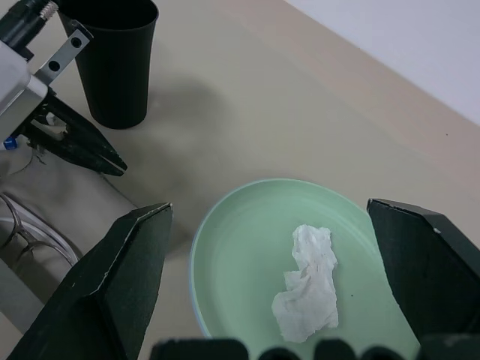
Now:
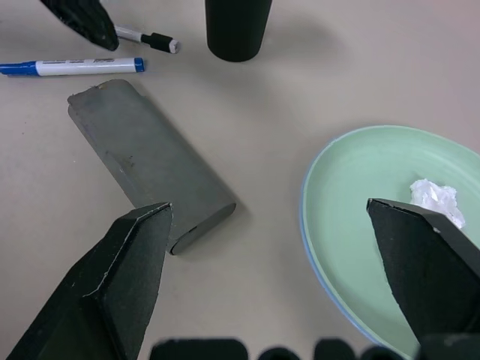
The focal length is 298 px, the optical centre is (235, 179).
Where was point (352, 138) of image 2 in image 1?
[238, 195]
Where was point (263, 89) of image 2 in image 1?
[152, 153]
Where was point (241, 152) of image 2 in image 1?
hidden
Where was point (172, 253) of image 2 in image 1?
hidden
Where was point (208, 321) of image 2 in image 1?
out of view
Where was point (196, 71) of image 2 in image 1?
hidden
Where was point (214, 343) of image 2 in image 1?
on the gripper
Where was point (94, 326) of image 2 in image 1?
on the gripper
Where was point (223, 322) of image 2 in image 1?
out of view
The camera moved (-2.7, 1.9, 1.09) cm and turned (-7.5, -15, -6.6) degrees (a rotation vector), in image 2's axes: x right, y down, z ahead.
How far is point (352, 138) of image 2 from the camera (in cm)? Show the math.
In image 1: (238, 195)
Lens distortion: small
With the camera's turn undone = (238, 195) rotated by (7.5, 15, 6.6) degrees = (318, 161)
Disparity in x = 318 - 352 = -34 px
Pixels from centre = 318 - 235 = 83 px
Depth = (focal length × move right - pixels from centre × move ahead) / disparity = (298 × (-2.7) - 83 × 1.09) / (-34) = (-804.6 - 90.47) / (-34) = -895.07 / (-34) = 26.3 cm
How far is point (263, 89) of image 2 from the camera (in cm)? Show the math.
In image 1: (152, 153)
Lens distortion: small
With the camera's turn undone = (152, 153) rotated by (7.5, 15, 6.6) degrees = (237, 110)
Disparity in x = 237 - 263 = -26 px
Pixels from centre = 237 - 235 = 2 px
Depth = (focal length × move right - pixels from centre × move ahead) / disparity = (298 × (-2.7) - 2 × 1.09) / (-26) = (-804.6 - 2.18) / (-26) = -806.78 / (-26) = 31.0 cm
